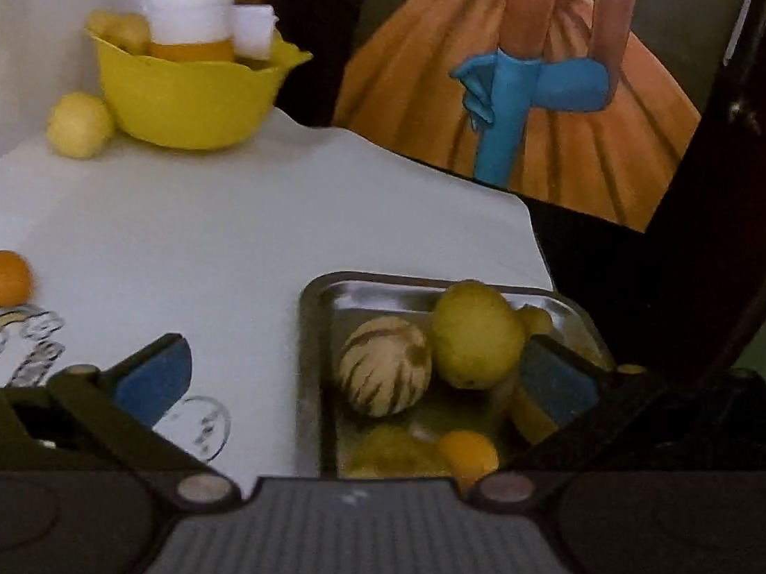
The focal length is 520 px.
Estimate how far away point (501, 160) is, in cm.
81.3
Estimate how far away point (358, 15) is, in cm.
73.7
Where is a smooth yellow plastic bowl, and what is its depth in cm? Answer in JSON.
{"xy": [167, 103], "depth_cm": 40.1}
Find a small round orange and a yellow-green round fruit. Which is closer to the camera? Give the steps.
Small round orange: at (5, 276), depth ≈ 23.3 cm
Yellow-green round fruit: at (480, 335), depth ≈ 26.9 cm
Comparison: 23.3 < 26.9
Answer: small round orange
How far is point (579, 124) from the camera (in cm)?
76.9
